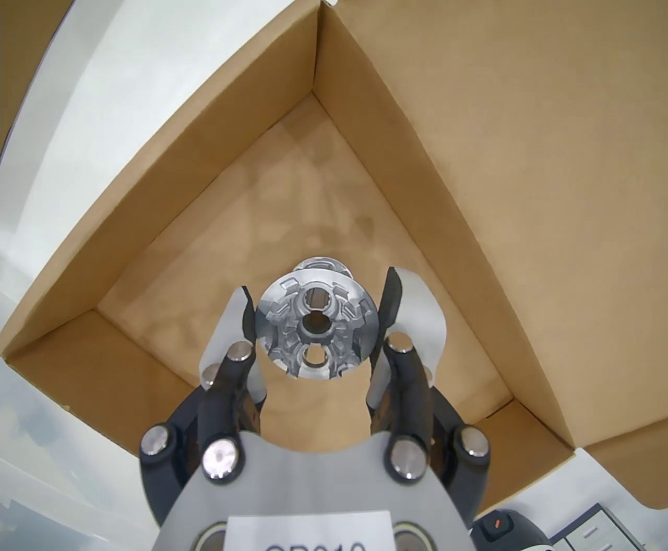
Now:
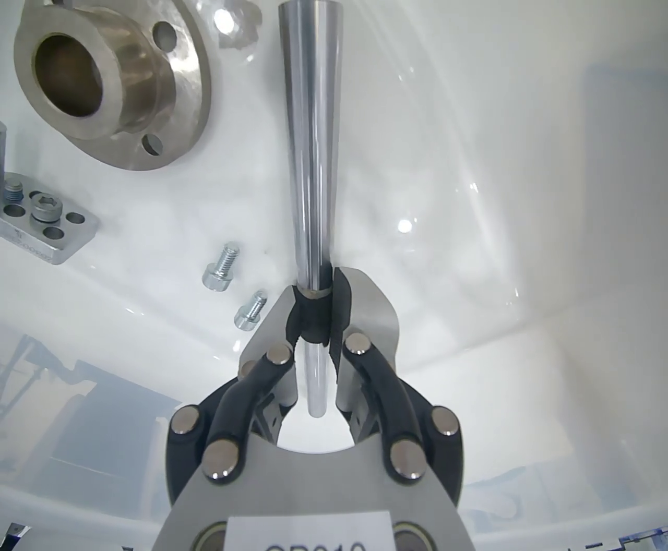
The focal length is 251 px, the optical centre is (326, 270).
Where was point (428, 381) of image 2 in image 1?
hidden
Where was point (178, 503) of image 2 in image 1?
on the gripper
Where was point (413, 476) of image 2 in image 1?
on the gripper
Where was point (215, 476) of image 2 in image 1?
on the gripper
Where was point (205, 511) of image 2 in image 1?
on the gripper
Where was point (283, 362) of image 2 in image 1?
on the gripper
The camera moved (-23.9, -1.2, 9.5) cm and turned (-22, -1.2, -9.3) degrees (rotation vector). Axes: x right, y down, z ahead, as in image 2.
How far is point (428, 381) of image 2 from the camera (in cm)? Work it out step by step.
Match in image 1: hidden, so can't triangulate
Estimated depth ≈ 18.9 cm
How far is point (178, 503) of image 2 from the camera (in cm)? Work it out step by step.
Match in image 1: it moves with the camera, so can't triangulate
Estimated depth ≈ 4.9 cm
